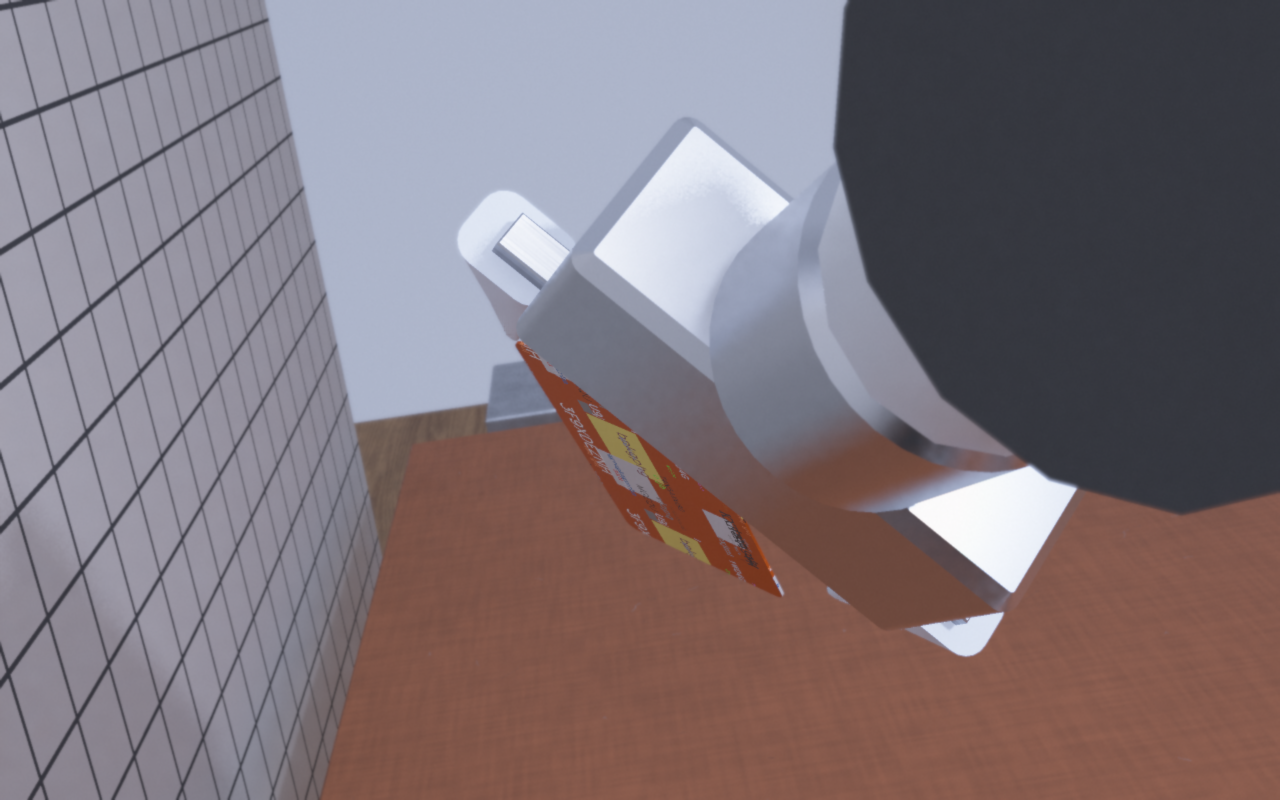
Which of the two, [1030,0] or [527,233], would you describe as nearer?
[1030,0]

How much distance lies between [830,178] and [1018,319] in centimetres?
7.7

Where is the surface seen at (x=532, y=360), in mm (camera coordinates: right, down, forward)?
(-26, -10, 365)

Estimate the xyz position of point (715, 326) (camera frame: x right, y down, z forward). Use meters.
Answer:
(0.013, -0.012, 0.253)

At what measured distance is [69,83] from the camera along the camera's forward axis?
69.4 cm

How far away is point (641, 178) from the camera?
263mm

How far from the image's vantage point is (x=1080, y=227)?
14.0cm

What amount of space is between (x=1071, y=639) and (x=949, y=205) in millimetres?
713

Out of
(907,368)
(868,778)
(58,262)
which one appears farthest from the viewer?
(868,778)

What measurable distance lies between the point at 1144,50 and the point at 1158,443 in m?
0.036

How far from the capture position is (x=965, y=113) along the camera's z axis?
0.147m

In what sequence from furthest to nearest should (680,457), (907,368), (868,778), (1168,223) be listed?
1. (868,778)
2. (680,457)
3. (907,368)
4. (1168,223)

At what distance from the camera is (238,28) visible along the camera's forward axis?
1.065 m

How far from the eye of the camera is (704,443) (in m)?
0.286

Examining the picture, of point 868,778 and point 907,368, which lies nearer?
point 907,368

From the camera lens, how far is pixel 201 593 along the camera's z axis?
2.559 ft

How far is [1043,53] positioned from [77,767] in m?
0.545

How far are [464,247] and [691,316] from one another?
7.2 centimetres

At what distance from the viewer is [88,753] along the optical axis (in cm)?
59.9

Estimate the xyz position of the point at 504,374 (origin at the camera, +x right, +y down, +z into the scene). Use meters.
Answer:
(-0.259, -0.049, 2.881)

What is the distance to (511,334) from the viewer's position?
0.350 m

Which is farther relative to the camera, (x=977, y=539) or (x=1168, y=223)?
(x=977, y=539)

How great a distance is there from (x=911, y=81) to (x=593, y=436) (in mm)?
239
